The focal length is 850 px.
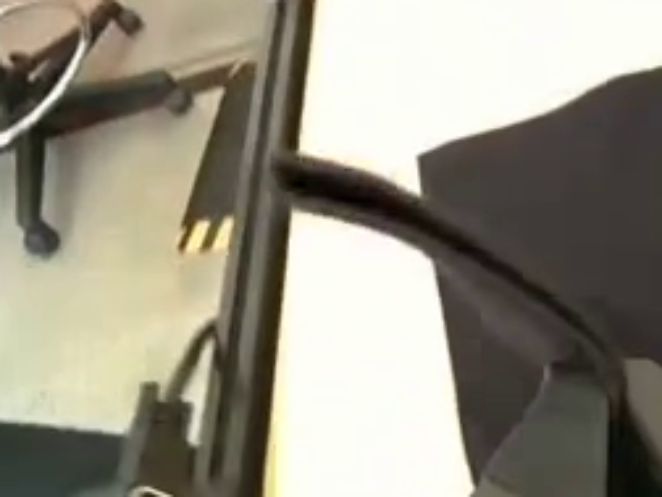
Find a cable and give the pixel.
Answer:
[434, 251]

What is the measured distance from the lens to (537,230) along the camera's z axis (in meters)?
0.315

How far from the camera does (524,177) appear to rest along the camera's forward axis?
0.331 meters

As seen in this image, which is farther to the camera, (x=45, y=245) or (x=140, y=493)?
(x=45, y=245)

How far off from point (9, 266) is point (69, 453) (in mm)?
1312

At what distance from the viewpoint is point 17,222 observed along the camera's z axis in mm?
1974

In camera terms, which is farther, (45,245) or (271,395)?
(45,245)

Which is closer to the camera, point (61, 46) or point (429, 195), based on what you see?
point (429, 195)

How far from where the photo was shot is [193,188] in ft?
5.854

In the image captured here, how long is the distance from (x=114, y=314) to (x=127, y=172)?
14.09 inches

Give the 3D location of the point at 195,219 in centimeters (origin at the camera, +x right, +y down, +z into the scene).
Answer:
(-24.3, -5.4, 172.3)

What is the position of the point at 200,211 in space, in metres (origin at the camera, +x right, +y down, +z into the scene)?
(-0.235, -0.069, 1.733)

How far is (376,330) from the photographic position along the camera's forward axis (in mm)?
328

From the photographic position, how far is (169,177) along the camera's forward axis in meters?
1.834

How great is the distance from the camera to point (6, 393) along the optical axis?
5.551ft

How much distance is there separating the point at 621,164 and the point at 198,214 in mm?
1463

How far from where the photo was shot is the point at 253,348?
0.346 metres

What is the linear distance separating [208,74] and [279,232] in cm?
163.8
